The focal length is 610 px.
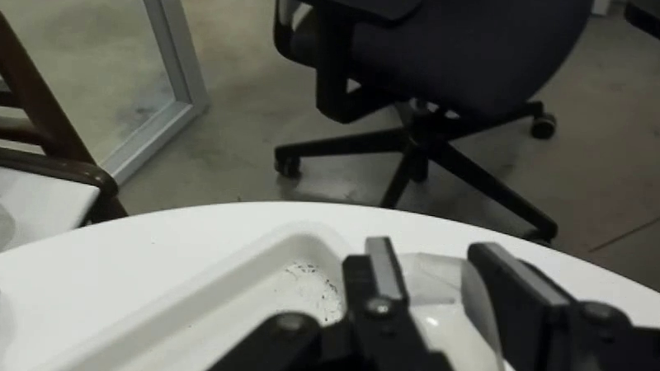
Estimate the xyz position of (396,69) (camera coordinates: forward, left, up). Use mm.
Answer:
(1072, -116, 203)

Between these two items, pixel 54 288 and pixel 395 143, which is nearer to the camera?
pixel 54 288

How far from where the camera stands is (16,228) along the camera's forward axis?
0.755 meters

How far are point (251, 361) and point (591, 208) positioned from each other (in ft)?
4.810

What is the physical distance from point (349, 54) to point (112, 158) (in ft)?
3.165

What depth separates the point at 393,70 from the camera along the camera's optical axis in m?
1.077

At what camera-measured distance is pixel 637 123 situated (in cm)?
163.1

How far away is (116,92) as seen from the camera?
196.9 centimetres

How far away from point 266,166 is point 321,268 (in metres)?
1.301

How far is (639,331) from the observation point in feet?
0.389

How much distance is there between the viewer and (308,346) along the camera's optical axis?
114 mm

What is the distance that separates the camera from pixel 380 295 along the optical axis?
5.17 inches

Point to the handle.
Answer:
(463,334)

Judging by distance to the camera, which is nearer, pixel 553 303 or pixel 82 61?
pixel 553 303

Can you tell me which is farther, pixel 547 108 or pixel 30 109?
pixel 547 108

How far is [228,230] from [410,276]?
1.116 ft

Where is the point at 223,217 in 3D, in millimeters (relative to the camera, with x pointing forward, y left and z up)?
(496, 87, -26)

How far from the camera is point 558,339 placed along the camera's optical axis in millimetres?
109
